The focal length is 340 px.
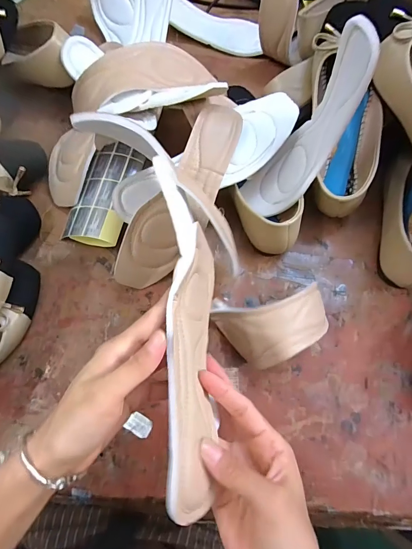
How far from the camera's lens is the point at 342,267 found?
0.428 metres

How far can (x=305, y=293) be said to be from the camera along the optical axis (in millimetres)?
352

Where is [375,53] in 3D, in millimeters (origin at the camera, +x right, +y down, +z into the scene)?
(137, -178, 275)

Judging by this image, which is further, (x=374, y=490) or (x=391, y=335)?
(x=391, y=335)

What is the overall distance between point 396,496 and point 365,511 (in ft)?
0.126

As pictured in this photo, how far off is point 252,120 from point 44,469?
391 millimetres

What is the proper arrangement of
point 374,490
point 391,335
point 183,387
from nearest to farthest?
1. point 183,387
2. point 374,490
3. point 391,335

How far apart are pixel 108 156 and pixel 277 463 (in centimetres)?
39.8

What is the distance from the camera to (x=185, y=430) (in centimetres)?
22.7

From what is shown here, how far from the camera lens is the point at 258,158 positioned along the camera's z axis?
39.4 cm

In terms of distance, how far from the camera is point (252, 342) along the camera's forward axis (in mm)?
353

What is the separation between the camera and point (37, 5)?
54.5 cm

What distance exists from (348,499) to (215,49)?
0.627m

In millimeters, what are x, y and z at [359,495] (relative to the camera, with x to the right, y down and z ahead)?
(159, 229, 353)

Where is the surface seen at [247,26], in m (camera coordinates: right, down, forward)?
(0.067, -0.402, 0.551)

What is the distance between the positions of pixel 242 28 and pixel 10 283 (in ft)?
1.718

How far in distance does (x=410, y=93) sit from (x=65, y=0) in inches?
21.69

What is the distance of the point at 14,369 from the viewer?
1.253 feet

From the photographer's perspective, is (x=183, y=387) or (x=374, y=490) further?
(x=374, y=490)

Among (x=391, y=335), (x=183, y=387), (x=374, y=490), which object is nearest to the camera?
(x=183, y=387)

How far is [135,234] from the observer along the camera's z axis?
0.380 m

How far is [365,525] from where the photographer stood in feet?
1.186

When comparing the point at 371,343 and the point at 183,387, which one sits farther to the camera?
the point at 371,343
